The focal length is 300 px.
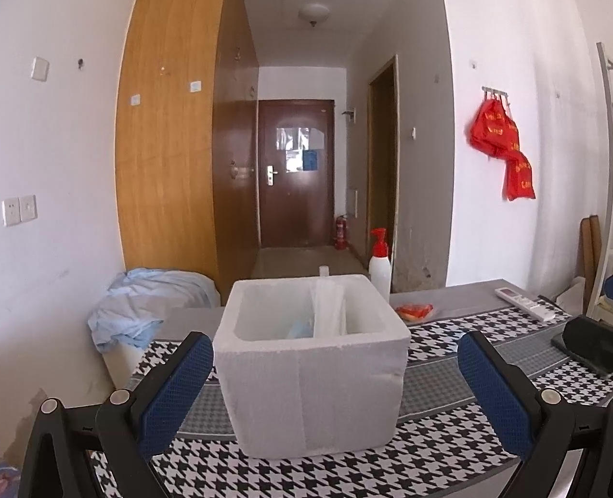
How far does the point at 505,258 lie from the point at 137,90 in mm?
2357

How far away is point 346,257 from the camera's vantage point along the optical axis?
3.60m

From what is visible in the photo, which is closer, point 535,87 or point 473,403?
point 473,403

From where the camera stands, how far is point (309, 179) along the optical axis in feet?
12.81

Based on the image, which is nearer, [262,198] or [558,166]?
[558,166]

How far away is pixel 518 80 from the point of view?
1.26m

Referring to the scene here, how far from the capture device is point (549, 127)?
134.8cm

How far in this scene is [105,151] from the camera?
1214mm

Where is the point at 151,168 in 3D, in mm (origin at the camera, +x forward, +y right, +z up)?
(1362, -816, 413)

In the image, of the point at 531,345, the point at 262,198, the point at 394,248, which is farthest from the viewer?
the point at 262,198

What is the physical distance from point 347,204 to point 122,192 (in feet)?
9.82

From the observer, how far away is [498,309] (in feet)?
1.90

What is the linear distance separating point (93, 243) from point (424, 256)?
190.7cm

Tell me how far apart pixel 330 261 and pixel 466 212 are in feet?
7.03

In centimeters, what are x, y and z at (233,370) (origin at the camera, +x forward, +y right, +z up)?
(23.4, -6.4, -10.3)

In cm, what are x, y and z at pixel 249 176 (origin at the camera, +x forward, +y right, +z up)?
(301.9, -61.0, 75.3)

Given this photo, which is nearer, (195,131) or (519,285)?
(195,131)

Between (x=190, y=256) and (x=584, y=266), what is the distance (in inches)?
110.17

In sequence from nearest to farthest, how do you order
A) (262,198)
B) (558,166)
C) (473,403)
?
(473,403) < (558,166) < (262,198)

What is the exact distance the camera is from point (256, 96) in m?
3.44

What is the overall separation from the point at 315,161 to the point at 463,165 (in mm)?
2670

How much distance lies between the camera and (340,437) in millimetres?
267

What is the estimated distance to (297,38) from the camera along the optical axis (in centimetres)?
261.6
